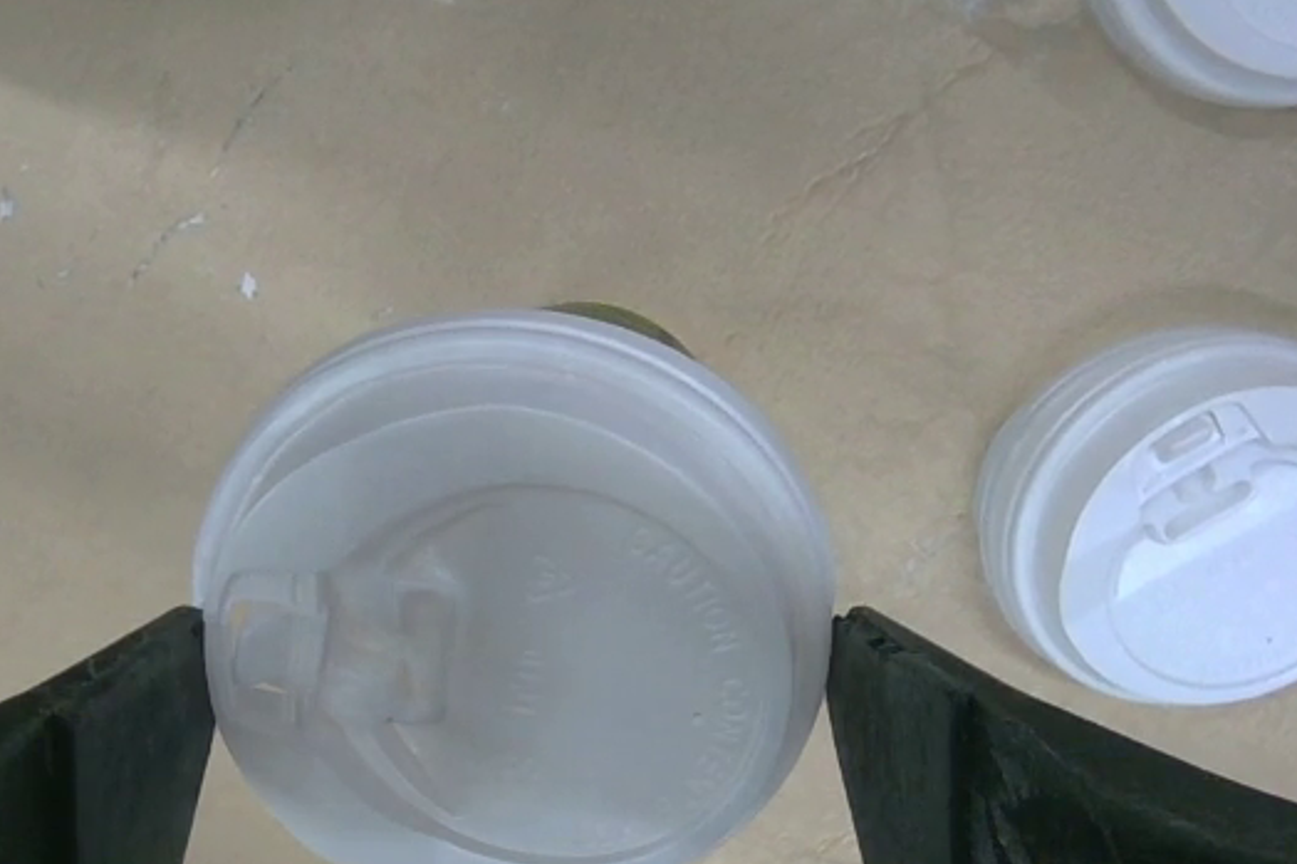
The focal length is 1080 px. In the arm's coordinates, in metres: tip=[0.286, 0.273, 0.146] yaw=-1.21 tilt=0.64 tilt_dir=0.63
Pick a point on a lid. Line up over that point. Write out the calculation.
Lid: pixel (516, 568)
Where the gripper would land: (520, 626)
Gap right in the image ≈ 0.002 m
Gap up in the image ≈ 0.013 m
Image right, in the arm's axes = (cos(yaw), sin(yaw)) = (cos(-1.21), sin(-1.21)) = (0.353, -0.936)
Image up, in the arm's axes = (-sin(yaw), cos(yaw)) = (0.936, 0.353)
Move = gap right × image right + gap up × image up = 0.002 × (0.353, -0.936) + 0.013 × (0.936, 0.353) = (0.013, 0.003) m
Target = tip + move = (0.286, 0.273) + (0.013, 0.003) = (0.299, 0.276) m
Distance to move = √(0.013² + 0.003²) = 0.013 m
Already lined up (within 0.02 m)? 0.013 < 0.02, so yes
